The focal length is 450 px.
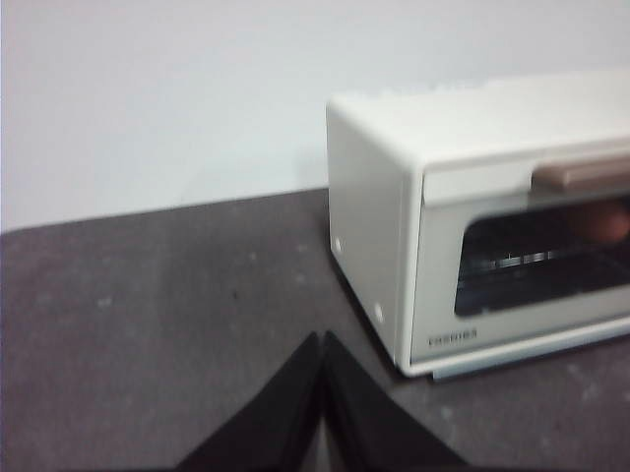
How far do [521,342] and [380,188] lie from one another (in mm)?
176

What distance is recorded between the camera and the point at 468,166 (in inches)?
10.58

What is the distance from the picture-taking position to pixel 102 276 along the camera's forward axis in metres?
0.541

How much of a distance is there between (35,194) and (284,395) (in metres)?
0.703

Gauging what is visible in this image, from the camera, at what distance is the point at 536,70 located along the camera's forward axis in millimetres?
747

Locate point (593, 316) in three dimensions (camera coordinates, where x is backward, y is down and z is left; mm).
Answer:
(-374, 66, -225)

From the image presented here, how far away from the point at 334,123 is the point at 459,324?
207 mm

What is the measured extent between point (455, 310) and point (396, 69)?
1.579ft

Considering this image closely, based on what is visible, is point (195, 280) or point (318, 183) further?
point (318, 183)

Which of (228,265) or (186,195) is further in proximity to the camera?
(186,195)

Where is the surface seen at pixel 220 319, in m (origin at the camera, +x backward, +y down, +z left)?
(-0.459, 0.085, 0.105)

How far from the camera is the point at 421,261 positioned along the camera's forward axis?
296 millimetres

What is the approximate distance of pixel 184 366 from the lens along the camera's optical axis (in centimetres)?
40.1

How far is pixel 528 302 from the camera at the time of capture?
0.347 m

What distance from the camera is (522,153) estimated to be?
0.903ft

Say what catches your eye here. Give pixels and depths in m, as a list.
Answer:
- egg (608, 223): 0.327 m

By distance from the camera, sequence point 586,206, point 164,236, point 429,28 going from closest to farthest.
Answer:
point 586,206, point 164,236, point 429,28

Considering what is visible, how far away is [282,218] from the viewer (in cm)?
66.2
